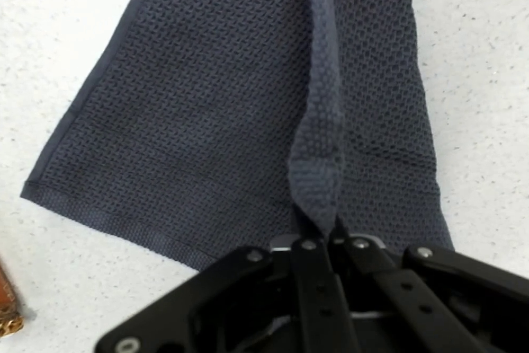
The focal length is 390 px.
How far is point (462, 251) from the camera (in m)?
0.32
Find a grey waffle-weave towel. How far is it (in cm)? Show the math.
Location: (247, 110)
Opposite edges: (52, 134), (431, 134)
Size in pixels = 431 - 52 = 379 px
Real size ≈ 25.4 cm
Distance from the camera = focal length · real size / size in pixels = 390 · 25.4 / 379 = 26.1 cm
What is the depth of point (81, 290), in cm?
31.4
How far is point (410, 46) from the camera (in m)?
0.24
